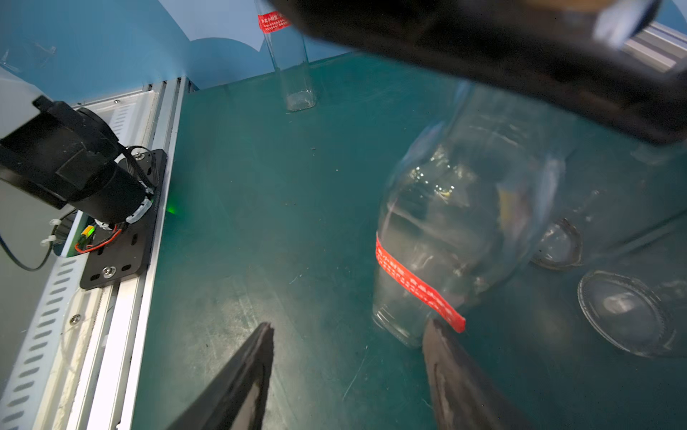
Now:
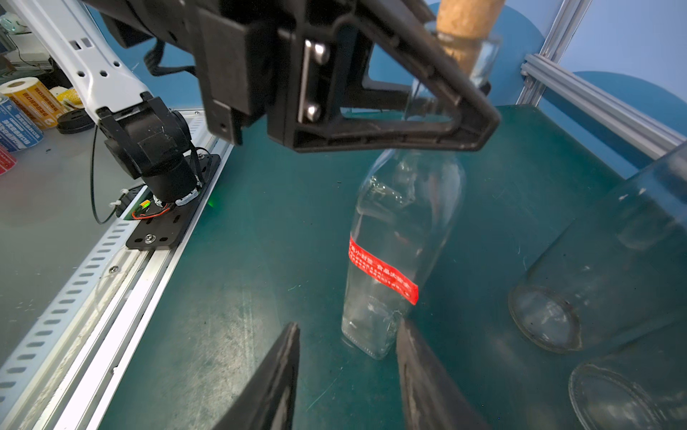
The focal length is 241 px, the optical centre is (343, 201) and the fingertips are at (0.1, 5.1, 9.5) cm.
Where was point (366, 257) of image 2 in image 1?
[395, 265]
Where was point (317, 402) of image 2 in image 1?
[351, 387]
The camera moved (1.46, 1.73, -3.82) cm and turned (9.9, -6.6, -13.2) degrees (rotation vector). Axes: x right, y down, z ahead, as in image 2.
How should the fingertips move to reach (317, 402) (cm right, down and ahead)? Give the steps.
Match in image 1: (351, 387)
Lens distortion: small
With the camera's turn undone = (351, 387) rotated by (-9.9, 6.6, 13.2) degrees = (327, 464)
Disparity in y = 464 - 402 = 62 px
Pixels from centre = 464 - 201 = 263 px
Depth = (focal length · move down - pixels from centre · move ahead) / disparity = (241 · 1.73 - 263 · (-3.82)) / 62 = (416.93 - (-1004.66)) / 62 = 1421.59 / 62 = 22.9 cm
Right of the camera ≈ -2.5 cm
Down from the camera ≈ 17.8 cm
From the fingertips = (right, down, depth) - fingertips = (-2.5, 17.8, 22.9) - (0.1, 5.1, 9.5) = (-2.6, 12.7, 13.4) cm
Between the fingers? no
